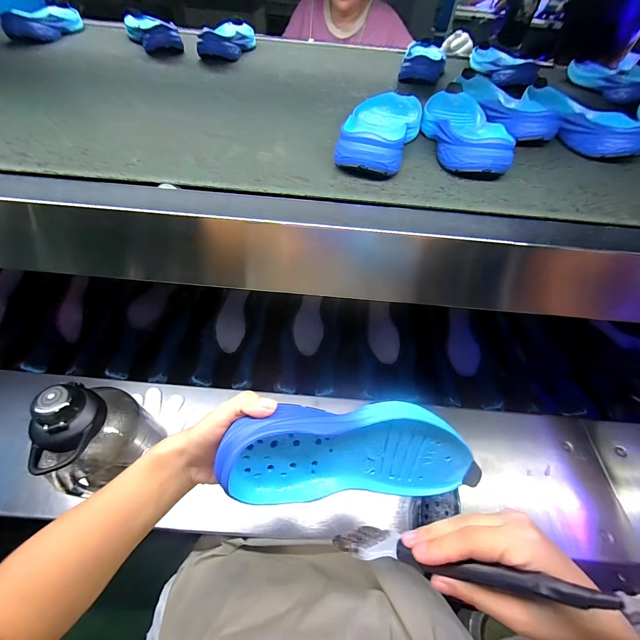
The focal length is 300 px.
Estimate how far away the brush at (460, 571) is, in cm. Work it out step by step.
Edge pixels: (337, 536), (623, 607)
True span parallel to the image plane ~ 21.1 cm
Span in pixels = sqrt((623 - 337)**2 + (607 - 536)**2) = 295 px
Depth = focal length * true span / span in pixels = 300 * 21.1 / 295 = 21.5 cm
